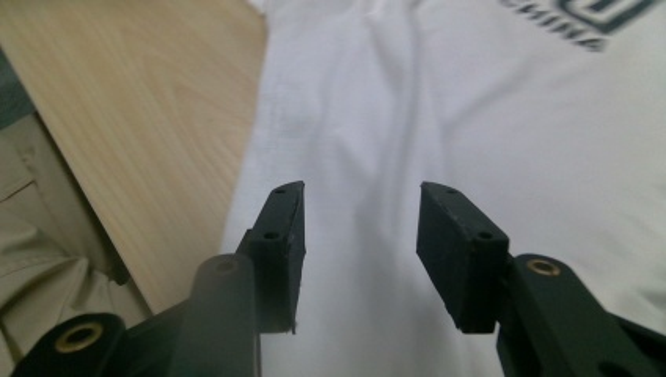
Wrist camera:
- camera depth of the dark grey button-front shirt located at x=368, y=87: Can't see any dark grey button-front shirt
